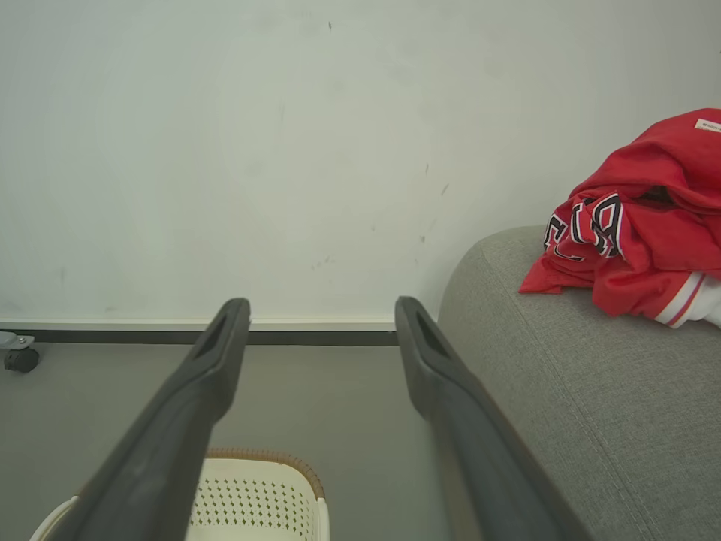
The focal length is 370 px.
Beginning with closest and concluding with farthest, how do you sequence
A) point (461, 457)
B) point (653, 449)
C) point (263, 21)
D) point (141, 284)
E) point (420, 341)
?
point (461, 457)
point (420, 341)
point (653, 449)
point (263, 21)
point (141, 284)

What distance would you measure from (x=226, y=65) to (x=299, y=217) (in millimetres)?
255

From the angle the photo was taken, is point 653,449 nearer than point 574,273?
Yes

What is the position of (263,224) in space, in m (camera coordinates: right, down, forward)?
(-0.178, -0.085, 0.663)

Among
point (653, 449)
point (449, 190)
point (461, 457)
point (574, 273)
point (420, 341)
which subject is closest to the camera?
point (461, 457)

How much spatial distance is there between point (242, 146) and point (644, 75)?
60.7 centimetres

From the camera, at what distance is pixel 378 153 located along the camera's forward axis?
0.605 metres

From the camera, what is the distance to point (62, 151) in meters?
0.608

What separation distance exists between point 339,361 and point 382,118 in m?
0.467

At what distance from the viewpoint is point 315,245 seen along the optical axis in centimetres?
68.0

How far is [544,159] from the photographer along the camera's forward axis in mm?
602

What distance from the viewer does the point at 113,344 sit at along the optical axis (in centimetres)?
79.9

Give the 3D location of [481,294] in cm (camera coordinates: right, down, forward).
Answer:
(14.6, 2.9, 44.7)

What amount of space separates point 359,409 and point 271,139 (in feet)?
1.618

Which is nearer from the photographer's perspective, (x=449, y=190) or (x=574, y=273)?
(x=574, y=273)

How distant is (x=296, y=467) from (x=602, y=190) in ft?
1.397

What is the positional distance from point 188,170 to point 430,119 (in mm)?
412

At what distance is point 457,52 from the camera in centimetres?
54.0

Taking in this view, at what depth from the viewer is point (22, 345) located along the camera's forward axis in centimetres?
71.1

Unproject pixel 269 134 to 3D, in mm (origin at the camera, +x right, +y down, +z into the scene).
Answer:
(-147, -220, 595)

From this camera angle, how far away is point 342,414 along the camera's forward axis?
63.9 centimetres

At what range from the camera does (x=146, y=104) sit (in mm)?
576

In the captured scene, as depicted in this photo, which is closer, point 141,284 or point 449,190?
point 449,190
